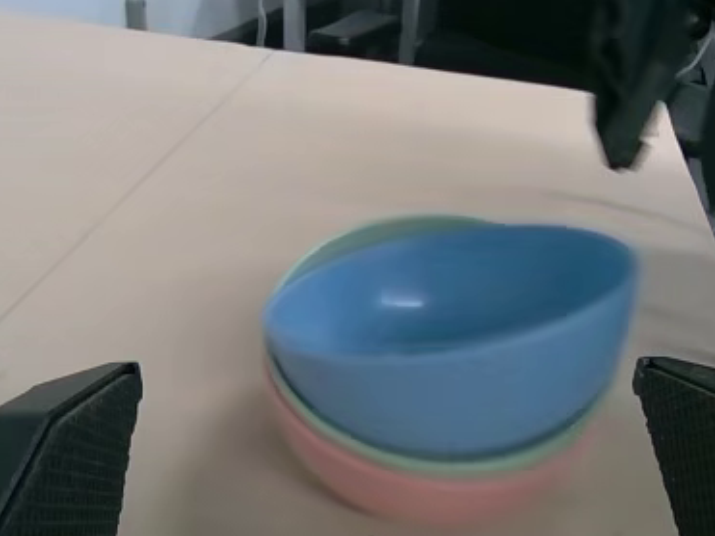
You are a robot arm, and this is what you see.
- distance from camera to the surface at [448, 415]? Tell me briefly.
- From the lens, the surface at [448, 415] is about 23.8 centimetres away.
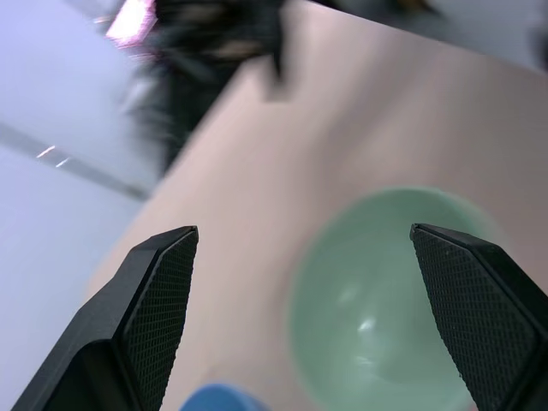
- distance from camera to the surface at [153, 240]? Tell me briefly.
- From the lens, the surface at [153, 240] is about 8.5 centimetres away.
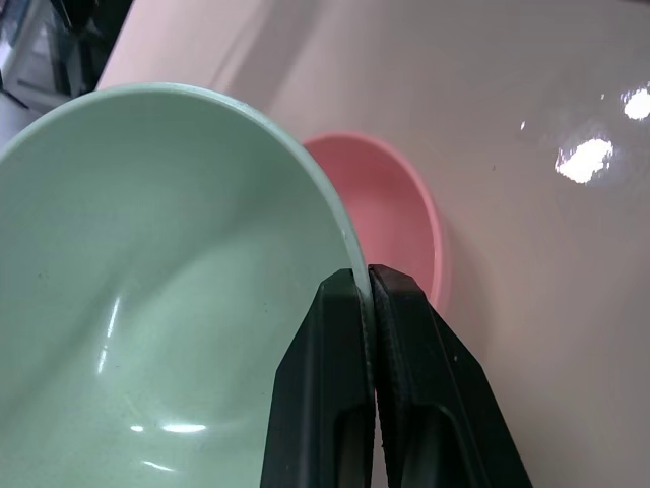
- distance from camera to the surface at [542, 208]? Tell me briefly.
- From the lens, the surface at [542, 208] is about 18.5 centimetres away.
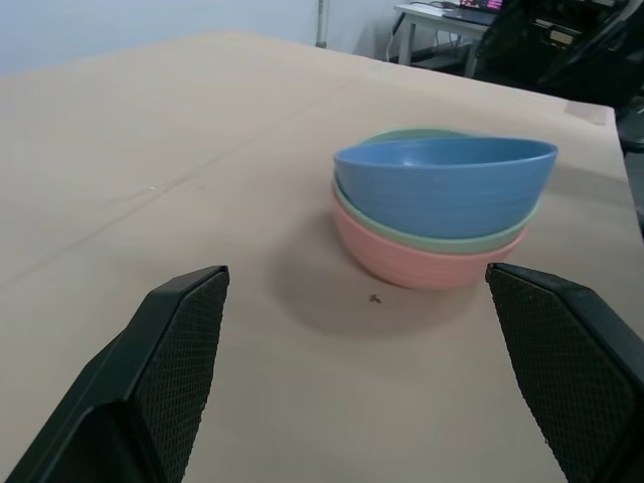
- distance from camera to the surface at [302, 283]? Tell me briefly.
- From the lens, the surface at [302, 283] is about 27.0 centimetres away.
